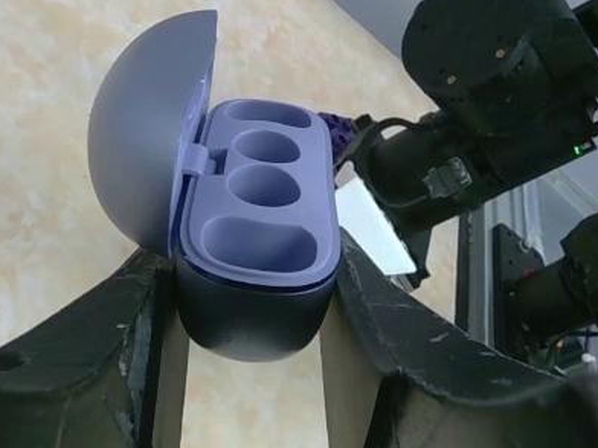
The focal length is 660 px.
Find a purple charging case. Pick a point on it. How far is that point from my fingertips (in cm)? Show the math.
Where the fingertips would meet: pixel (251, 242), depth ~ 14.9 cm
Purple charging case: pixel (211, 180), depth ~ 12.0 cm
Ahead = object depth - fingertip depth = 12.0 - 14.9 = -2.9 cm
Right of the fingertips ~ -0.7 cm
Down from the fingertips ~ -1.5 cm
Straight-line distance = sqrt(ahead**2 + right**2 + down**2) = sqrt((-2.9)**2 + (-0.7)**2 + (-1.5)**2) = 3.3 cm
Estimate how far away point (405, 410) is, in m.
0.068
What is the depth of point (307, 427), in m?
0.406
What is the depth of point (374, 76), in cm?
70.4
